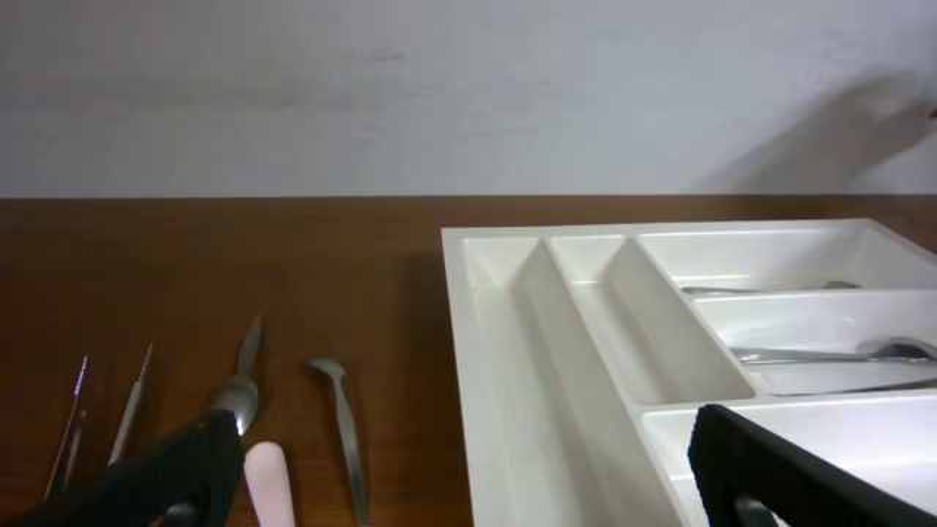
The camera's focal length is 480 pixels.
Q1. Estimate the distance between the camera and the spoon near (236, 397). I need it in mm.
A1. Maybe 306 mm.

